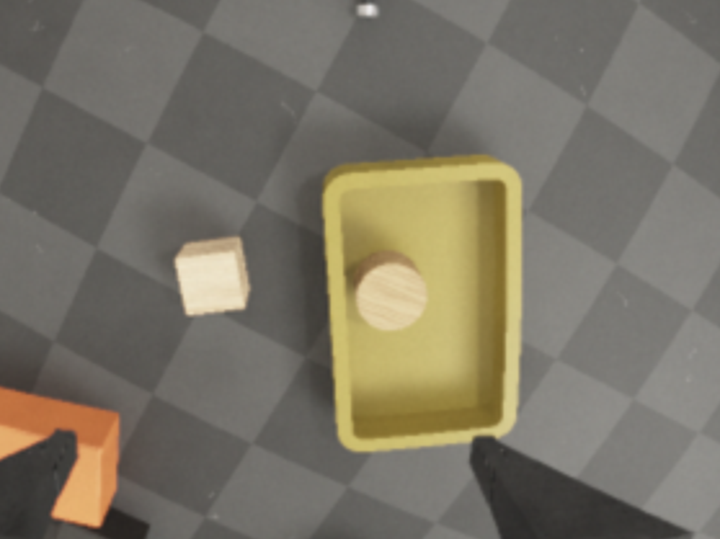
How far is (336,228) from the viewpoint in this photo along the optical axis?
27.3 cm

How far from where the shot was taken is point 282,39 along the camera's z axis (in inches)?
10.70

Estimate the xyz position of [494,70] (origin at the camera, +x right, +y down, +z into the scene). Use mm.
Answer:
(58, -82, 282)

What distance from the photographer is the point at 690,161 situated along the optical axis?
0.300m

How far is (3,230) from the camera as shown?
11.29 inches

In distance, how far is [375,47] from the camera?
27.6cm

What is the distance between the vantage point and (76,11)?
26.1 cm

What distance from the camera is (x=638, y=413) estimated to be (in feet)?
1.110

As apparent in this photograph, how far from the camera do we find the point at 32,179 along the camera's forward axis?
281mm

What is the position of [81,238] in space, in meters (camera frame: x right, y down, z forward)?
(-0.122, -0.012, 0.290)
